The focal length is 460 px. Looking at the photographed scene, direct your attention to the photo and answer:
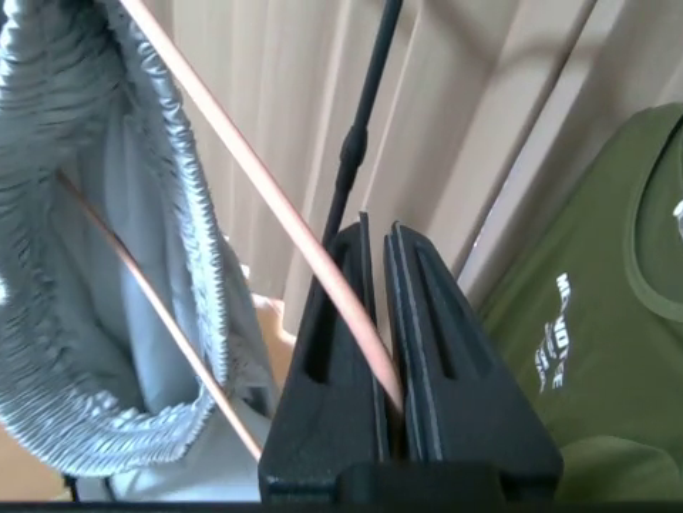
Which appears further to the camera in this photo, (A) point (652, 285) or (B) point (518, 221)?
(B) point (518, 221)

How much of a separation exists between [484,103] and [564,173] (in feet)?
0.480

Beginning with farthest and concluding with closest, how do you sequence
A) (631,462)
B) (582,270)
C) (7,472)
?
(7,472), (582,270), (631,462)

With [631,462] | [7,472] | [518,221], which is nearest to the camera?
[631,462]

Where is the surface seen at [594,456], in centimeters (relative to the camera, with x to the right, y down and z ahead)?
(19.4, 15.4, 35.0)

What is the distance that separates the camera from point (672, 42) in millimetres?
482

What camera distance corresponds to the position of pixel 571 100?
1.824 ft

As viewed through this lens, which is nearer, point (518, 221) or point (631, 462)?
point (631, 462)

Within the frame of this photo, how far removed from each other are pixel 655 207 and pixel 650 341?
0.437 ft

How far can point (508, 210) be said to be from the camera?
0.693 m

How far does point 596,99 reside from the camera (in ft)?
1.831

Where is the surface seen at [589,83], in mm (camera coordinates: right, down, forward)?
(298, -207, 549)

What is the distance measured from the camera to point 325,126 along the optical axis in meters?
0.930

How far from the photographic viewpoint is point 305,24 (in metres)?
0.843

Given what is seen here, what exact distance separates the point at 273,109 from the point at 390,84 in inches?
14.38

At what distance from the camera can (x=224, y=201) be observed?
1390mm

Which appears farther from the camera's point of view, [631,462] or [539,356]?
[539,356]

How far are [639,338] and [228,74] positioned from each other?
1.008 meters

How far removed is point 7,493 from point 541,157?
1305 mm

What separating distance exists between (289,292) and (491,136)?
0.823m

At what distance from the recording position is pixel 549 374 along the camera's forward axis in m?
0.502

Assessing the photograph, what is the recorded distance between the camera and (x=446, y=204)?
0.784 m

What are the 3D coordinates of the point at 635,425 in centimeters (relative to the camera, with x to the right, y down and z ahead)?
(21.5, 12.4, 33.3)
